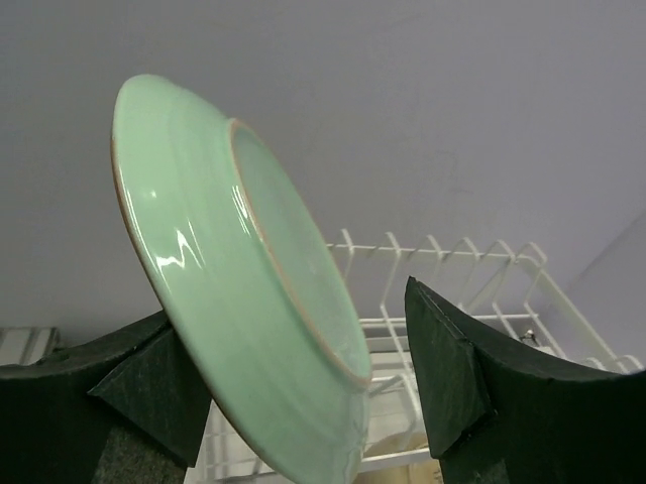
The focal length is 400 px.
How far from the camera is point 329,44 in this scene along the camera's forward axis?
29.5 centimetres

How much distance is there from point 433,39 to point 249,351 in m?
0.30

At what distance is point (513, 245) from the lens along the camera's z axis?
1.701ft

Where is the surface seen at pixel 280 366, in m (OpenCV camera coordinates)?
(-0.013, 0.033, 0.102)

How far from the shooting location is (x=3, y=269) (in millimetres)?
372

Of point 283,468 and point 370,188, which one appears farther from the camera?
point 370,188

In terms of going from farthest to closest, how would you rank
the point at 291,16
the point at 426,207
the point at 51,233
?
the point at 426,207, the point at 51,233, the point at 291,16

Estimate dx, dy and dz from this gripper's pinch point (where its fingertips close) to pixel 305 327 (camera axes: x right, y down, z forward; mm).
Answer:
(-2, 6, -39)

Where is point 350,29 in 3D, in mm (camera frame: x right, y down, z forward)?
(15, -155, 290)

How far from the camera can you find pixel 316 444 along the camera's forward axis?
0.11 meters

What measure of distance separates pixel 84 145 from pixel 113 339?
28.0 cm

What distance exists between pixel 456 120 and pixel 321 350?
313 mm

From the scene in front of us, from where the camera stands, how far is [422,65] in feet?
1.05

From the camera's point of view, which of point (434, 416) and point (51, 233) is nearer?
point (434, 416)

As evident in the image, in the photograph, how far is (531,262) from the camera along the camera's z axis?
36.3cm

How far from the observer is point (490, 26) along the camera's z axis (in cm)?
31.1

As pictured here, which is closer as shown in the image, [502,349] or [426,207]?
[502,349]

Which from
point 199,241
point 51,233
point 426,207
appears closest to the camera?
point 199,241

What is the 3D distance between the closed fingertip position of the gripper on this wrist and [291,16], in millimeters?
217

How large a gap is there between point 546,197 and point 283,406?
1.521 ft

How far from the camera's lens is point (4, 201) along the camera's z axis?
1.068ft

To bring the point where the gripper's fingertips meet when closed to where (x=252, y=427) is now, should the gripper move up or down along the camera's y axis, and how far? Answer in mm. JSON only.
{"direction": "down", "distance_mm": 26}

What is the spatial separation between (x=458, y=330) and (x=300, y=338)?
4.2cm

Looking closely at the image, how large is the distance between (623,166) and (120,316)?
610 mm

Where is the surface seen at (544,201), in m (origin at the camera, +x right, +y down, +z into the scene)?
(0.257, -0.046, 0.472)

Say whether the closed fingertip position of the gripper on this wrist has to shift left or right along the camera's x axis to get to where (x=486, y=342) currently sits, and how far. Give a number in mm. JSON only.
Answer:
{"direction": "right", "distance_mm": 39}

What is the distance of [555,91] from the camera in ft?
1.21
